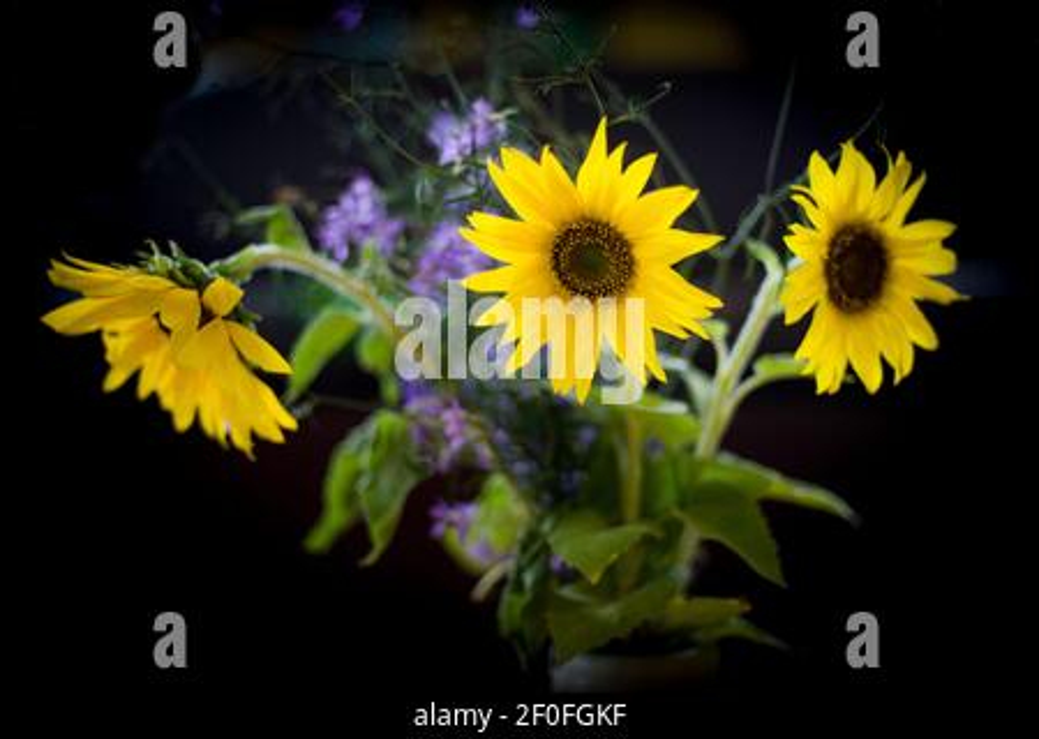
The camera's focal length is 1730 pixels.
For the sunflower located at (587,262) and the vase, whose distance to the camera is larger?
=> The vase is deeper.
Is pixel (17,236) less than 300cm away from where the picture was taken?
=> yes
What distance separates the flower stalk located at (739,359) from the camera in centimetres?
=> Close to 89.9cm.
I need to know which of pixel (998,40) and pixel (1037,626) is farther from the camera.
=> The more distant is pixel (1037,626).
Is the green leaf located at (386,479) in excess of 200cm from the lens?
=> no
